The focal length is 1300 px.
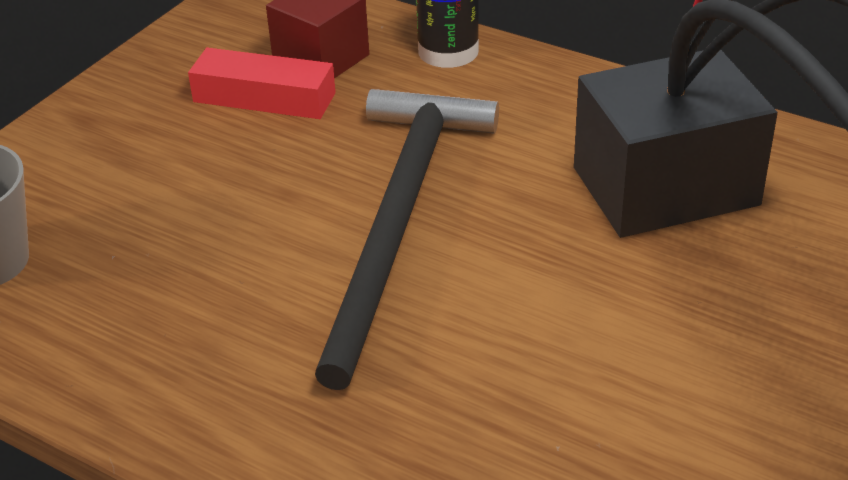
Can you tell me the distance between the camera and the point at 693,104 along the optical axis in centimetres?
96.5

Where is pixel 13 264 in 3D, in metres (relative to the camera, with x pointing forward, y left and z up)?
(0.973, 0.307, -0.018)

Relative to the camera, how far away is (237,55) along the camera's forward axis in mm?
1149

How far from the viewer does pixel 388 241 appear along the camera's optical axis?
963mm

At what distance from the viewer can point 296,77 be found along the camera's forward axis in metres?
1.119

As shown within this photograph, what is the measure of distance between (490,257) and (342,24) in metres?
0.290

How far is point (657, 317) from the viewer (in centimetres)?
92.7

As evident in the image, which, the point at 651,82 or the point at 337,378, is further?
the point at 651,82

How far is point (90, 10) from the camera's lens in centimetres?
259.0

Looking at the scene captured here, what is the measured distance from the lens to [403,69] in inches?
46.49

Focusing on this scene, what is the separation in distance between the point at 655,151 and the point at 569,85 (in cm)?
22.3

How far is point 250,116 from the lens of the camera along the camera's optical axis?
1132 millimetres

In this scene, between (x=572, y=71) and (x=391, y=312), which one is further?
(x=572, y=71)

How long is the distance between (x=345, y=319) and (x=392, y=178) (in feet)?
0.539

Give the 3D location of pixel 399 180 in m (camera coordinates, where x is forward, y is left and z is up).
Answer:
(1.015, 0.019, 0.046)

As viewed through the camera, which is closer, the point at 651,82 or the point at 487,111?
the point at 651,82

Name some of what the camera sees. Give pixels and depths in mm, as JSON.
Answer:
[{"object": "hammer", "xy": [393, 214], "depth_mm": 984}]

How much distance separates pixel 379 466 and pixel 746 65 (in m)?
1.715
